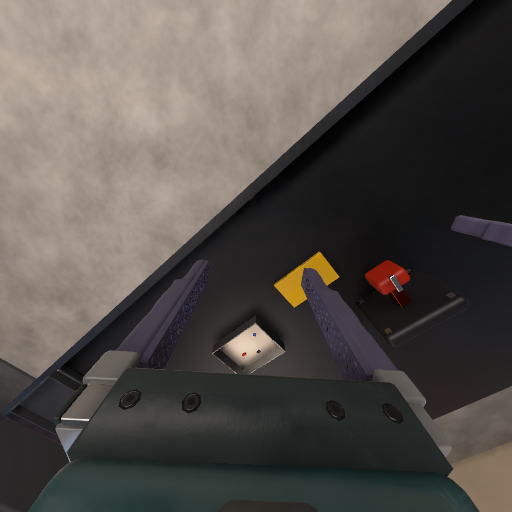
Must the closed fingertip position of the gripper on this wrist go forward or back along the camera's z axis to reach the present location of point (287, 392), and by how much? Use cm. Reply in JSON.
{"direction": "back", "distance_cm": 11.5}

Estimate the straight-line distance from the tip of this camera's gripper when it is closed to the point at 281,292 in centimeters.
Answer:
30.1

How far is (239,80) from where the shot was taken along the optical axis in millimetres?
959

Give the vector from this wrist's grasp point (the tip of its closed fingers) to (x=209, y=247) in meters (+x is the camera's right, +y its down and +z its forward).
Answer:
(-0.103, -0.034, 0.257)

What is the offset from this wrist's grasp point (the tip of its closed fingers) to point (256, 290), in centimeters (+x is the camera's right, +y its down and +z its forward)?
(0.1, 6.9, 29.5)

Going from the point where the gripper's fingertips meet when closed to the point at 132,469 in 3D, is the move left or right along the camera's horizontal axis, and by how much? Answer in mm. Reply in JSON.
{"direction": "left", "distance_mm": 24}

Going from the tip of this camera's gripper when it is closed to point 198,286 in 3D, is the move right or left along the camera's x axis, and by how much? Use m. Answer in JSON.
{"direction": "left", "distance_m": 0.040}

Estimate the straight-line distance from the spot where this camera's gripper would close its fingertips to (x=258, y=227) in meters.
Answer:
0.25

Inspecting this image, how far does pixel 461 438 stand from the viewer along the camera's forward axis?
6.569 ft

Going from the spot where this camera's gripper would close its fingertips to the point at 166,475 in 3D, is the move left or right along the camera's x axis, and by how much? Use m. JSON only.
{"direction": "left", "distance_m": 0.017}

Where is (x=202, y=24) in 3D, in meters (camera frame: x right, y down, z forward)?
(-0.248, -1.072, 0.886)

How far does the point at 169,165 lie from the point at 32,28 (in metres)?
0.79

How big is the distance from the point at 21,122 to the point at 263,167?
1308 millimetres

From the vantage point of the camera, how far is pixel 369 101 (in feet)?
1.09

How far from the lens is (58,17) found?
877 mm

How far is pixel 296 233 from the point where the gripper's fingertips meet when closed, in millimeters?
269

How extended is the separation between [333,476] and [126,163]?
1.41 m

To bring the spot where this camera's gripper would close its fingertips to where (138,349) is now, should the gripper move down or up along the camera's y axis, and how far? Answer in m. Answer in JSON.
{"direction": "down", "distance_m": 0.021}

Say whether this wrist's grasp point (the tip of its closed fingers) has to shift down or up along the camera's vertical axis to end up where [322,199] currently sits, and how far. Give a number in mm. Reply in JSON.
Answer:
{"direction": "up", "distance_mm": 130}

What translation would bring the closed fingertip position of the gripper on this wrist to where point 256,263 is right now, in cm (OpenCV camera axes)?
(0.1, 0.2, 27.1)
